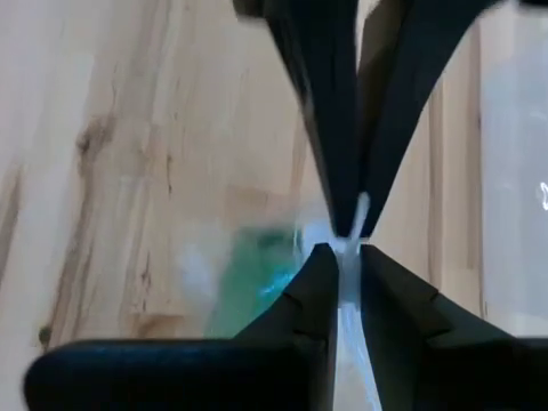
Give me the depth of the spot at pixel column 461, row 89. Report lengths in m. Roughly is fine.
0.32 m
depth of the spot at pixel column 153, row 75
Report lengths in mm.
246 mm
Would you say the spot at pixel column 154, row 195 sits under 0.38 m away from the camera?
yep
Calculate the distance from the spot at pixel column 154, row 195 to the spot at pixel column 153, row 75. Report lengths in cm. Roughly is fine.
8 cm
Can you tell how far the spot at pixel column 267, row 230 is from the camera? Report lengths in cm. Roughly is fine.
25 cm
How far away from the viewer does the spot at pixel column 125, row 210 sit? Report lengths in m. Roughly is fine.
0.23 m
